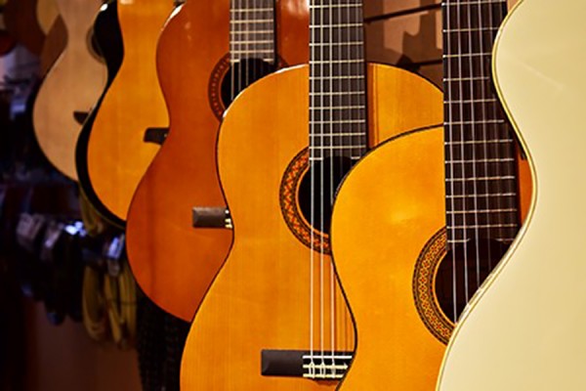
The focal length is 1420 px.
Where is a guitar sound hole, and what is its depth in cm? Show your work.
Position in the image: (463, 271)
Opposite edges: (439, 306), (490, 239)
Apparent size = √((490 − 439)² + (306 − 239)²) = 84 px
Actual size ≈ 8.5 cm
Distance = focal length × actual size / apparent size = 1420 × 8.5 / 84 = 143.7 cm
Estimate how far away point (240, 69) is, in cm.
175.9
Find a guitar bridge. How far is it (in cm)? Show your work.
Position in the image: (305, 364)
Opposite edges: (261, 363), (349, 366)
Apparent size = √((349 − 261)² + (366 − 363)²) = 88 px
Actual size ≈ 9.6 cm
Distance = focal length × actual size / apparent size = 1420 × 9.6 / 88 = 154.9 cm
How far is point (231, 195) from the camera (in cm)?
159.9
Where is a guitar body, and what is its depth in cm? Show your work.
Position in the image: (269, 238)
Opposite edges: (222, 388), (371, 65)
Apparent size = √((371 − 222)² + (388 − 65)²) = 356 px
Actual size ≈ 39.5 cm
Distance = focal length × actual size / apparent size = 1420 × 39.5 / 356 = 157.6 cm
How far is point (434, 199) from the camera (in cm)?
145.4
